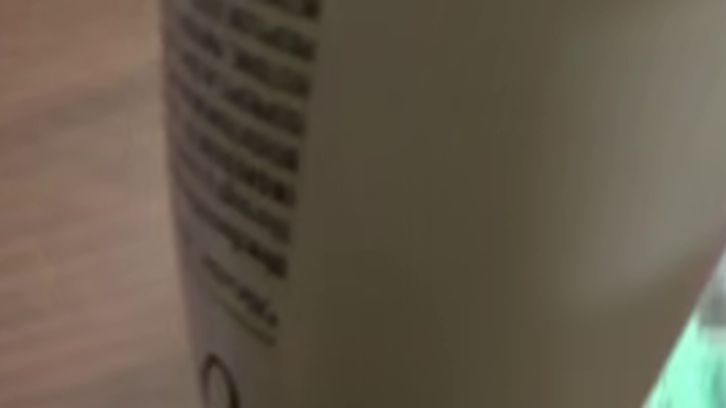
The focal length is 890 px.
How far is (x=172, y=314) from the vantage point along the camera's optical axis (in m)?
0.28

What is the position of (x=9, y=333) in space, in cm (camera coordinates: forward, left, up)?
(27.7, 10.8, -3.9)

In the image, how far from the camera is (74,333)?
10.96 inches

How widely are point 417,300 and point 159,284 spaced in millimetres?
232

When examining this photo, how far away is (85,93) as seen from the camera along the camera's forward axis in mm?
276

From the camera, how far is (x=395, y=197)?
5.5 cm

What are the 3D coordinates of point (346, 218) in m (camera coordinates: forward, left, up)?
(0.056, 0.001, -0.001)

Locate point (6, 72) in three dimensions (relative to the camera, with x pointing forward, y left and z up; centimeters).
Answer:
(27.5, 11.1, 4.2)

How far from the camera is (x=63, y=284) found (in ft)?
0.91

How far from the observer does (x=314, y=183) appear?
56 mm

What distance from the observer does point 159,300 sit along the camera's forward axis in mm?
279

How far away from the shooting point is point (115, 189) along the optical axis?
278 mm

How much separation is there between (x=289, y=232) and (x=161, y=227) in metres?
0.23

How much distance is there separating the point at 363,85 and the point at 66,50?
24.5 cm

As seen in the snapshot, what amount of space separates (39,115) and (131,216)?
4.3 cm

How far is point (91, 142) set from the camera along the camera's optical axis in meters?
0.28
